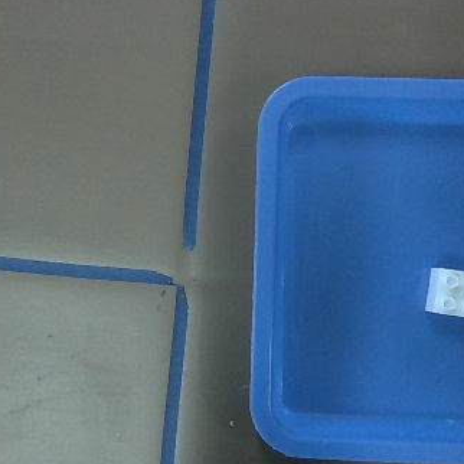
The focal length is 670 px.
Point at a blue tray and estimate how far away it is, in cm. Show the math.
Position in the image: (392, 179)
Endpoints: (440, 463), (449, 81)
Span in pixels = sqrt((449 - 440)^2 + (463 - 81)^2) = 382 px
Real span: about 26.3 cm
Distance from the camera = focal length * real span / span in pixels = 670 * 26.3 / 382 = 46.1 cm
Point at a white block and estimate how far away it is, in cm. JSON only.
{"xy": [460, 294], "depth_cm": 47.1}
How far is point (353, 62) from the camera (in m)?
0.499
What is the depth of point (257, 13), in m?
0.504
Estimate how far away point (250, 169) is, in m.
0.500
